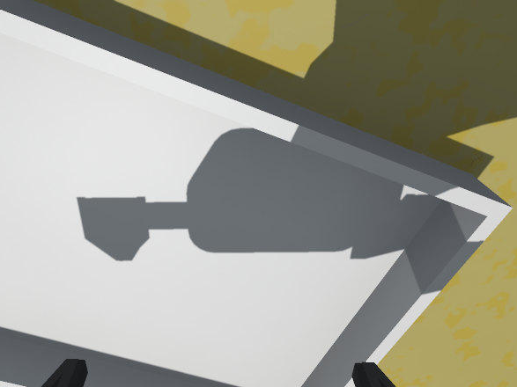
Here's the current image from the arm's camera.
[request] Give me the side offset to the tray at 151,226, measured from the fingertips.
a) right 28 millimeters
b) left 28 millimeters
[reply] b
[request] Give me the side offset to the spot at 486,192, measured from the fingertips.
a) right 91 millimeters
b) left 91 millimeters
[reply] a
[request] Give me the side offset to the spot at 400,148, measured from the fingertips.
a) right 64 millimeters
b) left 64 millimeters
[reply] a
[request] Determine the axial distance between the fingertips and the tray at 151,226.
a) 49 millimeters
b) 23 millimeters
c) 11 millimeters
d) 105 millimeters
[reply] a
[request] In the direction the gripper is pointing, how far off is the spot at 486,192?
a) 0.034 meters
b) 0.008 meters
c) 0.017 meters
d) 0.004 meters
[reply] a
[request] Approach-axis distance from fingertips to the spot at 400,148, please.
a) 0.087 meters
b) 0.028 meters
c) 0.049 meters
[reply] c
